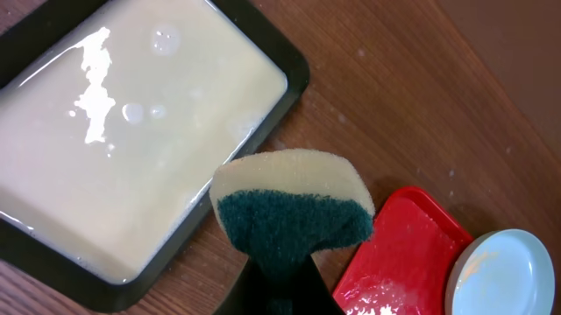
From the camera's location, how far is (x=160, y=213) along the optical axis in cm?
25.1

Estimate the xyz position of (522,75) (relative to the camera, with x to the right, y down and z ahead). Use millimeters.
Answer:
(401, -138, 468)

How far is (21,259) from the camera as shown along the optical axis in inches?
7.47

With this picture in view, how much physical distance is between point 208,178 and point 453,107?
0.355m

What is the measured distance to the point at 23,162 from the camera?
0.716 feet

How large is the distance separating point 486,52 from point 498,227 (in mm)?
268

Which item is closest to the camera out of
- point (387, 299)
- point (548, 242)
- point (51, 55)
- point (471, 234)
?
point (51, 55)

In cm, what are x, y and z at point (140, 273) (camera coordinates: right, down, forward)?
(-12.0, 9.7, 24.0)

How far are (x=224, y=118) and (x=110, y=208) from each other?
127 millimetres

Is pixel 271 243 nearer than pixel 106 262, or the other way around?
pixel 271 243

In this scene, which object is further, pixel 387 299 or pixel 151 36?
pixel 387 299

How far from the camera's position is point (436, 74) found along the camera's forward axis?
0.395m

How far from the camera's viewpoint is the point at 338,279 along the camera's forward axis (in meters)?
0.317

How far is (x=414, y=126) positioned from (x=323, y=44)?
0.161m

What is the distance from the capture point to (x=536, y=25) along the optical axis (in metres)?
0.490

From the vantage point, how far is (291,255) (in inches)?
3.09

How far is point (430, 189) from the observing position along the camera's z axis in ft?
1.237

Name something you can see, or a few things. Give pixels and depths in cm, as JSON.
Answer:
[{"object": "sponge", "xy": [292, 206], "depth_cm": 7.8}]
